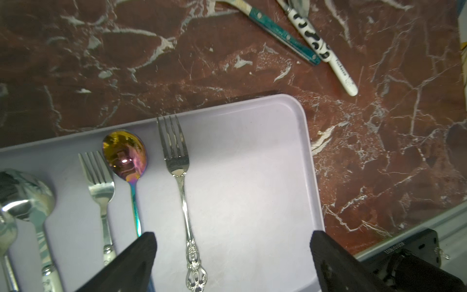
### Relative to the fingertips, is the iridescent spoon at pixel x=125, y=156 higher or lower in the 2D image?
In the 2D image, the iridescent spoon at pixel x=125, y=156 appears higher than the fingertips.

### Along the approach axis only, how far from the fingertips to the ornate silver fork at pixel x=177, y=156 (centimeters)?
Roughly 10.4 cm ahead of the tips.

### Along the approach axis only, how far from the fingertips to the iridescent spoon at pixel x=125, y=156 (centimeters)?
Roughly 7.8 cm ahead of the tips.

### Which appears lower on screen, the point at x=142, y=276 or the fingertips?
The point at x=142, y=276 is lower in the photo.

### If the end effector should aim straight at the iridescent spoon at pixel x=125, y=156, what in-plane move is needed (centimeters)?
10.7 cm left and 0.5 cm up.

